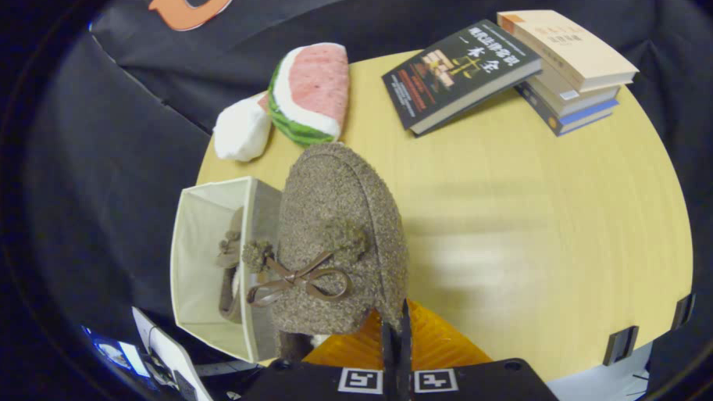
- Find the real distance, not the image one, between the spot at (418, 372) and the spot at (403, 222). [cm] Leave out the unit.
= 31.1
- Between the spot at (412, 192) and the spot at (415, 182), how far is it? [cm] Leave out the unit.
= 2.1
- Estimate how far from the lens the spot at (489, 154) is. [cm] Leave out the unit.
= 35.8
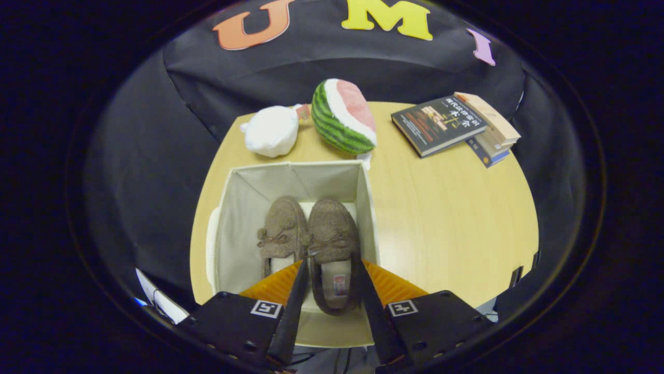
- Find the real distance, not the image one, between the spot at (393, 189) and the spot at (315, 215). [cm] Leave out the unit.
= 19.3
- Between the spot at (414, 149) and the spot at (447, 293), how far is it? [cm] Leave out the unit.
= 43.1
- Estimate how far from the lens the spot at (432, 200) is. [cm] Leave out the unit.
= 33.5
